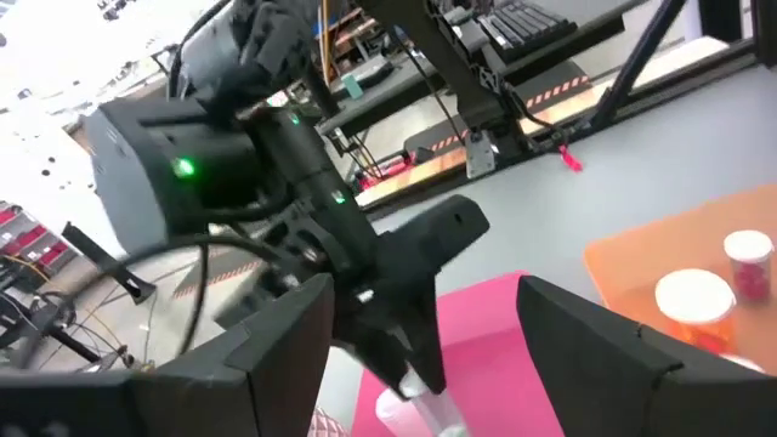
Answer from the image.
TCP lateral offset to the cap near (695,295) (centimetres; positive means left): -21.0
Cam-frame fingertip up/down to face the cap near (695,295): down
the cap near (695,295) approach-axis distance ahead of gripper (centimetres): 15.2
